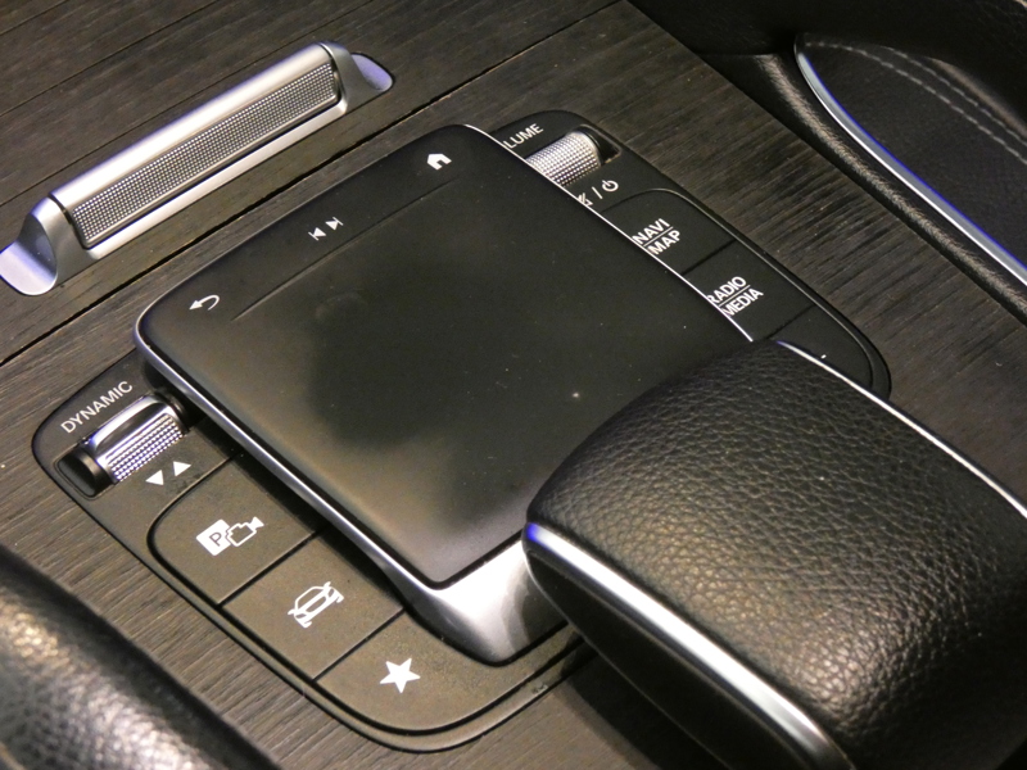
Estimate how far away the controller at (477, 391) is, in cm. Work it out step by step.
Edge pixels: (191, 278), (559, 623)
True size ~ 9.7 cm
Apparent size = sqrt((559 - 191)**2 + (623 - 278)**2) = 504 px
Focal length ~ 1870 px
Distance = focal length * true size / apparent size = 1870 * 9.7 / 504 = 36.0 cm
